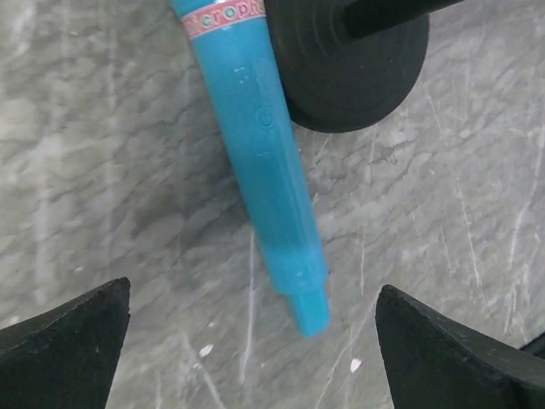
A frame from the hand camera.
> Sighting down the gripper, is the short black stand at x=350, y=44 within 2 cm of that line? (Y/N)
N
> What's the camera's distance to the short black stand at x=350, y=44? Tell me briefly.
Measured from the camera, the short black stand at x=350, y=44 is 21.8 cm away.
